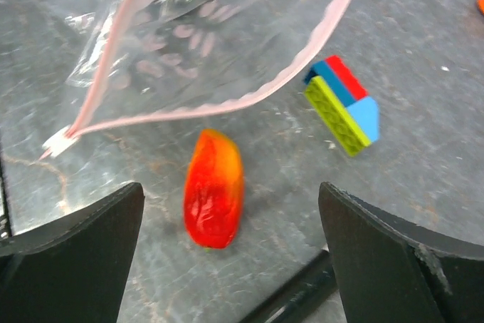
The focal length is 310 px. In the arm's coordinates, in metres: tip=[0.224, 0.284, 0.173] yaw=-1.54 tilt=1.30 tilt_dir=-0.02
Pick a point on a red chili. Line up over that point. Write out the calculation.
Red chili: pixel (213, 195)
Where the gripper would land: (209, 228)
Error right in the image ≈ 0.003 m
Error up in the image ≈ 0.028 m
Image right, in the arm's axes = (cos(yaw), sin(yaw)) = (cos(-1.54), sin(-1.54)) = (0.031, -1.000)
Image up, in the arm's axes = (-sin(yaw), cos(yaw)) = (1.000, 0.031)
Move = error right × image right + error up × image up = 0.003 × (0.031, -1.000) + 0.028 × (1.000, 0.031) = (0.028, -0.002) m
Target = tip + move = (0.224, 0.284) + (0.028, -0.002) = (0.252, 0.282) m
Length of the move = √(0.028² + (-0.002)²) = 0.028 m
Lined up to begin with (within 0.02 m)? 0.028 ≥ 0.02, so no
